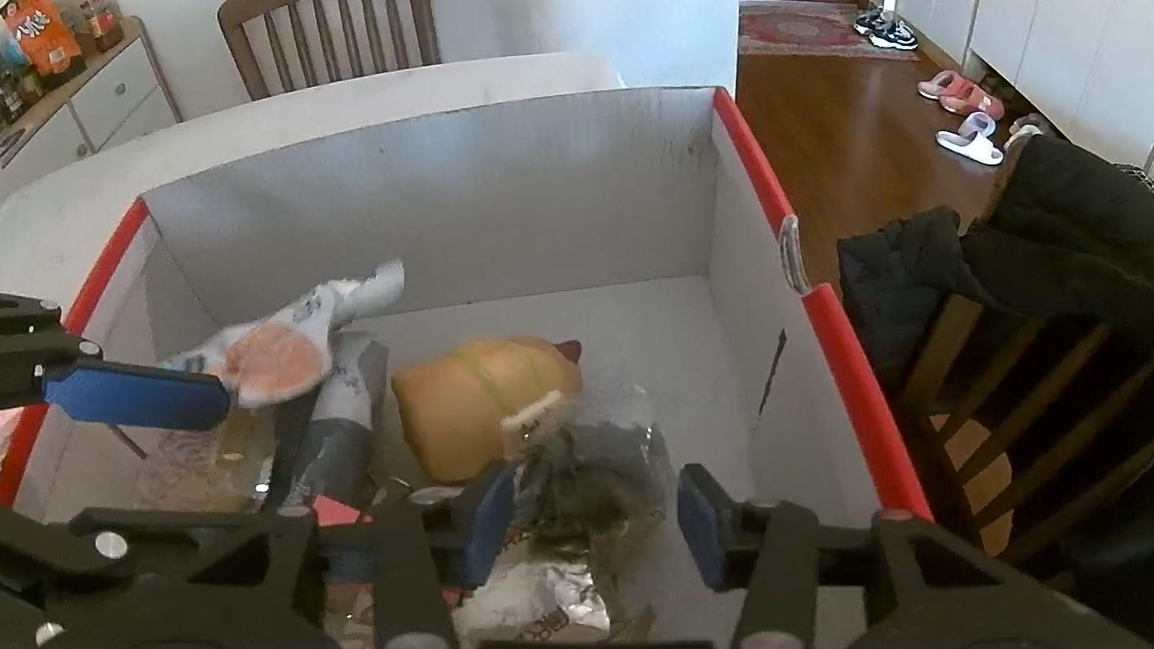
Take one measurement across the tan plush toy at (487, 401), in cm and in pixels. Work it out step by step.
Physical size ≈ 7.4 cm
Edges: (403, 438), (578, 363)
Size in the image = √((578 − 403)² + (438 − 363)²) = 190 px
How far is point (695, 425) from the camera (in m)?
0.25
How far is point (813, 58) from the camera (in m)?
2.14
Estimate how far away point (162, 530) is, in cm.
7.1
